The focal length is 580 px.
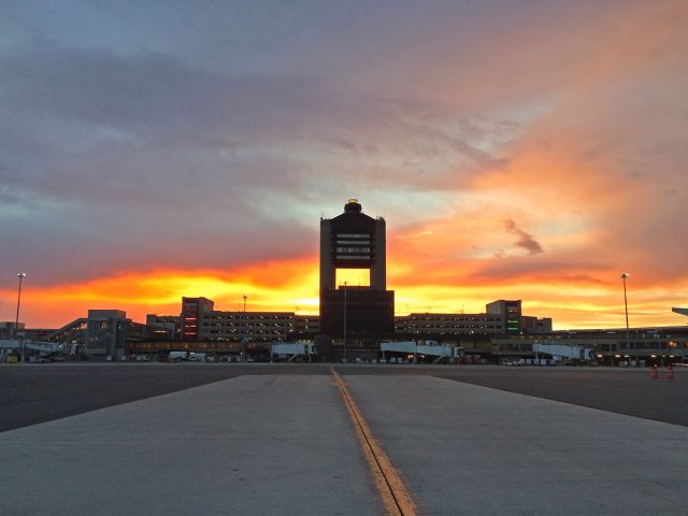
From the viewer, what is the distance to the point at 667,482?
28.9ft

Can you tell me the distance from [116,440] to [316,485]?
6157 mm

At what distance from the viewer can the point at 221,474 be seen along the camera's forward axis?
9.22 metres

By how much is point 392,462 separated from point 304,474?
179cm

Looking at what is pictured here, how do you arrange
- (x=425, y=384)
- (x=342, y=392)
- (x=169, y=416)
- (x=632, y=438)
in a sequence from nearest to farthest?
(x=632, y=438) → (x=169, y=416) → (x=342, y=392) → (x=425, y=384)

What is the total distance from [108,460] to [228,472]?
2.54 meters

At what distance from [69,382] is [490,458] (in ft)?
109

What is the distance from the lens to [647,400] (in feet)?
81.9

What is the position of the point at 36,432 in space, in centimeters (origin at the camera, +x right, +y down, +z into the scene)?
(-732, 415, 1369)

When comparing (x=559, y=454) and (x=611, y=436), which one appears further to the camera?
(x=611, y=436)

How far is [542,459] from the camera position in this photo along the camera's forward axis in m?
10.6

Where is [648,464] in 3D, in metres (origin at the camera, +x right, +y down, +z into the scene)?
(5.40, 3.66, 10.20)

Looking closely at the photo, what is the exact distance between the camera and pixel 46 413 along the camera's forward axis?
18.2 metres

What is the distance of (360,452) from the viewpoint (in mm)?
11305

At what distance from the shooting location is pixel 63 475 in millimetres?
9055

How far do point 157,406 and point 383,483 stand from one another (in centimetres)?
1359

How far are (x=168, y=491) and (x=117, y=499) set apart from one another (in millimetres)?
686

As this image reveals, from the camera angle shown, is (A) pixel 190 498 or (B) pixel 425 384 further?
(B) pixel 425 384

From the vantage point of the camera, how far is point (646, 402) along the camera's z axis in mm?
23844

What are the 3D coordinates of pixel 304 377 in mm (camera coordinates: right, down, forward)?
(-2896, 8848, 42500)

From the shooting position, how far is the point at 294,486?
27.6 feet

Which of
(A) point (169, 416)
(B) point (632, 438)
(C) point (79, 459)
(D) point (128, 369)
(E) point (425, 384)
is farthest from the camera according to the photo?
(D) point (128, 369)

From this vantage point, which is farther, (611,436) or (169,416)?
(169,416)
